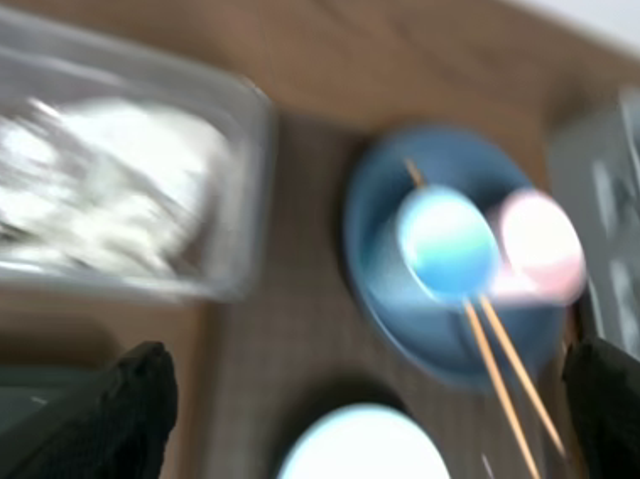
Input: Suppose the pink cup seen at (537, 277) gets packed so it sits right over the light-blue cup seen at (436, 260). In the photo, does the pink cup seen at (537, 277) move right or left?
Output: Left
Input: From the camera's view, which way should the light-blue cup seen at (436, 260) be slid if it is meant to get closer to the pink cup seen at (537, 277) sideways: right or left?
Output: Right
